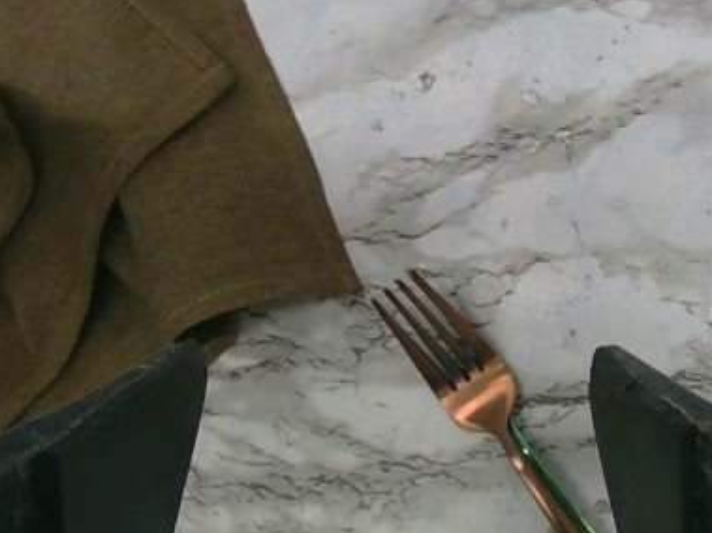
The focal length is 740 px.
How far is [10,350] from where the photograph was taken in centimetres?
33.7

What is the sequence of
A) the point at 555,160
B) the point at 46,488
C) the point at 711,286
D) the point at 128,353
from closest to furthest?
1. the point at 46,488
2. the point at 711,286
3. the point at 555,160
4. the point at 128,353

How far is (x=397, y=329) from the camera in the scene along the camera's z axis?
0.876 feet

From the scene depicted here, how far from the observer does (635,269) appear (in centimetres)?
24.3

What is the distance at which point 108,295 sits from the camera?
0.32 meters

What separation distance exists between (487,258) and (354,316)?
0.06 metres

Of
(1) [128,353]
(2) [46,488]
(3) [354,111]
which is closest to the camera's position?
(2) [46,488]

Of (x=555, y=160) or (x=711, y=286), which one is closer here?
(x=711, y=286)

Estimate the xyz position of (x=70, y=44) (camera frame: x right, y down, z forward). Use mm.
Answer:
(-114, -90, 306)

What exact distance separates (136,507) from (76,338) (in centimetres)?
22.0

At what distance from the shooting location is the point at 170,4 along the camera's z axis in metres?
0.31

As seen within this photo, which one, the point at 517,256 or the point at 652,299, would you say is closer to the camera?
the point at 652,299

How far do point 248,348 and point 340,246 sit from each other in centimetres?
5.7

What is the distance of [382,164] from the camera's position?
0.935 ft

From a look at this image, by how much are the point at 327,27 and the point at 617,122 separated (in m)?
0.12

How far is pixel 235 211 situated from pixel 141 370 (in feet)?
0.48

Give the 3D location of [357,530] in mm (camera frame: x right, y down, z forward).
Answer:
(1, 98, 274)

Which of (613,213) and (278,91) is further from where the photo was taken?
(278,91)

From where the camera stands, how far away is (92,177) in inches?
11.47

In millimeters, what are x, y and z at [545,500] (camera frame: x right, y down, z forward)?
(63, 78, 240)

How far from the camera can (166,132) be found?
11.30 inches

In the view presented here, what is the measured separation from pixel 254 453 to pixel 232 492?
0.02 metres

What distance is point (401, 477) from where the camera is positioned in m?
0.27
